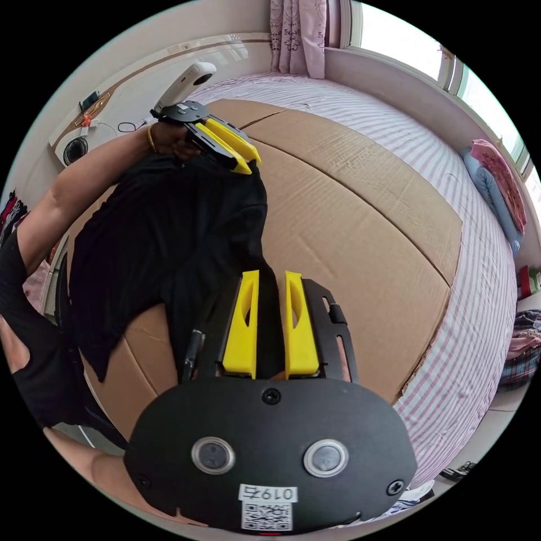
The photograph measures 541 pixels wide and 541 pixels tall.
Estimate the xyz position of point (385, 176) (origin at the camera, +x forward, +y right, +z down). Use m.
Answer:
(0.387, 0.386, -0.326)

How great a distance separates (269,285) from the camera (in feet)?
0.987

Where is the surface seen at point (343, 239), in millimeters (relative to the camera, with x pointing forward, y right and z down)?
(332, 167, -79)

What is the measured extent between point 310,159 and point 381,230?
0.313m

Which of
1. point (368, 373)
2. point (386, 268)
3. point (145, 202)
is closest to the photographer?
point (368, 373)

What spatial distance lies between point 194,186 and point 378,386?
2.264ft

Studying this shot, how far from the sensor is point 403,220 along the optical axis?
33.8 centimetres

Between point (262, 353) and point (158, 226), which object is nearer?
point (262, 353)

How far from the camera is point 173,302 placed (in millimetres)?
297

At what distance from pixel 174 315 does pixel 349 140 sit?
0.820 m

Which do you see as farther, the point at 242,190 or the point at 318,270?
the point at 242,190

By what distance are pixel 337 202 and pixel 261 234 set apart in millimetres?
218

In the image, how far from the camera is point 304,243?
335 millimetres

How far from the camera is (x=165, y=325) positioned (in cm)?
30.4

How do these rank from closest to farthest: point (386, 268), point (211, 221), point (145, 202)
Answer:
point (386, 268) < point (211, 221) < point (145, 202)

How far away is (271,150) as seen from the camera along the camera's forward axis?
454 millimetres

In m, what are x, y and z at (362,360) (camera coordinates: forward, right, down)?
(0.253, 0.182, 0.167)

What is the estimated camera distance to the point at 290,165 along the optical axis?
420 millimetres

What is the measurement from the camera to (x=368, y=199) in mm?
363

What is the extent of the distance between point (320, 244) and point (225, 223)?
220mm

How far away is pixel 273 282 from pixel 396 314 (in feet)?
0.905

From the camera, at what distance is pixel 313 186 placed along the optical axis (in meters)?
0.386

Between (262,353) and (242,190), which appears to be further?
(242,190)
